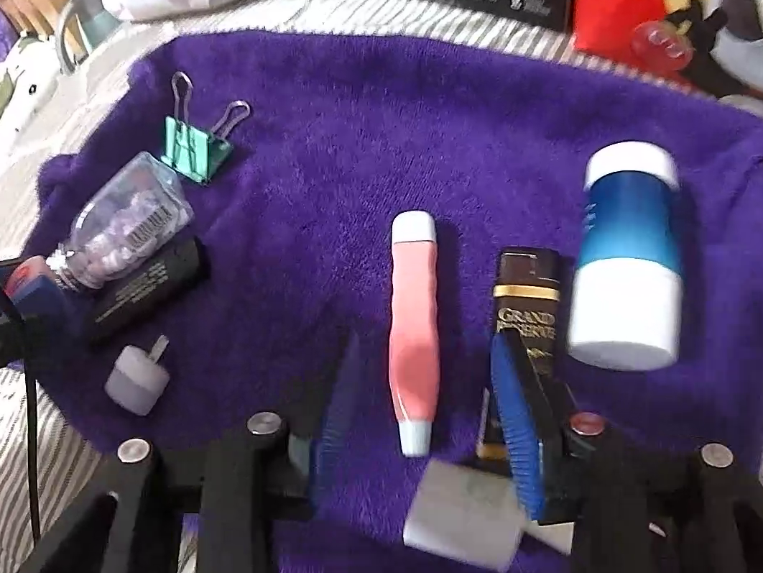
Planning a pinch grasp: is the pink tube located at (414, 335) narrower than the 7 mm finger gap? no
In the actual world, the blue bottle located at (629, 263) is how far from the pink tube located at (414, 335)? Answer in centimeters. It's about 7.3 cm.
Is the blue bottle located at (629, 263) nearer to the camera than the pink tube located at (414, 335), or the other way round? Closer: the blue bottle
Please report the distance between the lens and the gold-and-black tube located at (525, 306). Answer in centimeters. The camera is 14.6 cm from the gold-and-black tube located at (525, 306).
